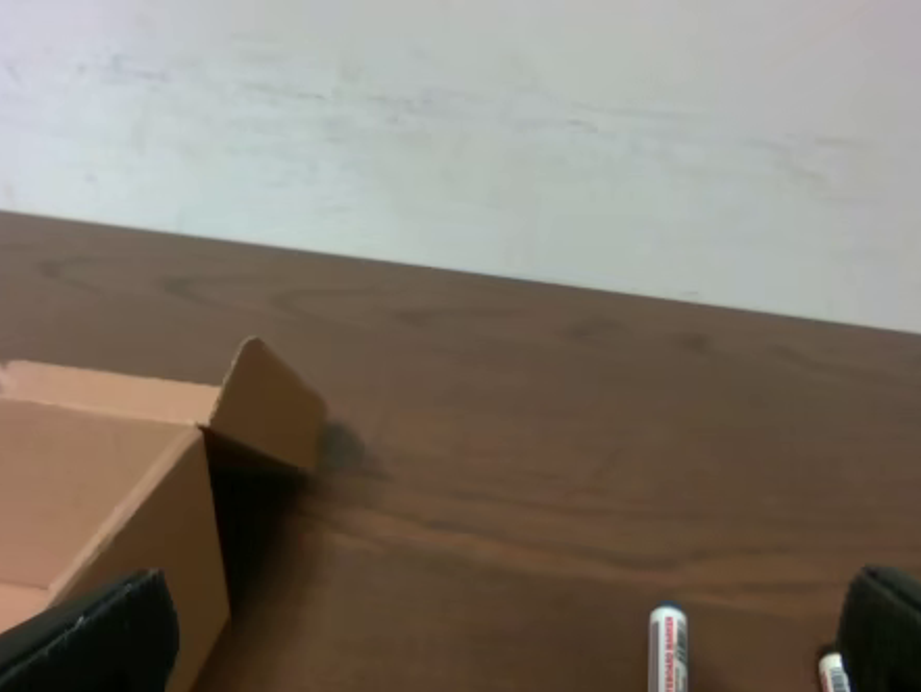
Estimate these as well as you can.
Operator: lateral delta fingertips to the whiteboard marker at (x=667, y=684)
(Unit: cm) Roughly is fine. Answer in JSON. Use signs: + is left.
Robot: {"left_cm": -7}
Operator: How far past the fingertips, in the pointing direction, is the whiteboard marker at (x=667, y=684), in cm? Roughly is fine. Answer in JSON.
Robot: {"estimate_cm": 11}
